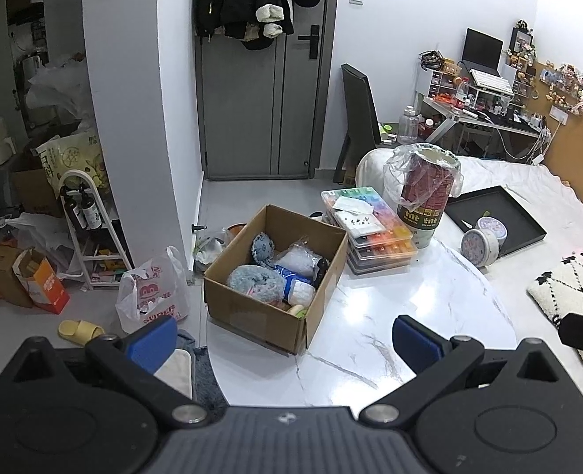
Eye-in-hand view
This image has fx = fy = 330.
### Depth of the plastic-wrapped red can near (x=424, y=196) from the viewer in millimetres?
The distance from the camera to the plastic-wrapped red can near (x=424, y=196) is 572 mm.

### Is the round blue knitted ball near (x=263, y=247) nearer to the camera than the fluffy blue-grey plush near (x=257, y=282), or the other way round?
Of the two, the fluffy blue-grey plush near (x=257, y=282) and the round blue knitted ball near (x=263, y=247), the one nearest the camera is the fluffy blue-grey plush.

### I need the actual distance from the open cardboard box near (x=246, y=311) to the plastic-wrapped red can near (x=424, y=196), not the on-screen one. Answer in millimetres.
From the open cardboard box near (x=246, y=311) to the plastic-wrapped red can near (x=424, y=196) it is 381 mm.

### From where this photo was taken, how far away is the spot at (x=453, y=224) in millimetres?
The spot at (x=453, y=224) has a depth from the camera of 1197 mm.

### Give an estimate of the distance between the round white marble table near (x=370, y=312) and the fluffy blue-grey plush near (x=257, y=282). Answer in millimetres.
The direct distance between the round white marble table near (x=370, y=312) and the fluffy blue-grey plush near (x=257, y=282) works out to 206 mm.

### Depth of the open cardboard box near (x=246, y=311) from the viewer in millimetres?
The open cardboard box near (x=246, y=311) sits 438 mm from the camera.

### Which is at a greater distance from the camera, the round white marble table near (x=370, y=312) or the spot at (x=449, y=89)?
Of the two, the round white marble table near (x=370, y=312) and the spot at (x=449, y=89), the farther is the spot at (x=449, y=89).

### From where this photo was taken, how far away is the spot at (x=453, y=139) in millimetres?
Seen from the camera, the spot at (x=453, y=139) lies at a depth of 2028 mm.

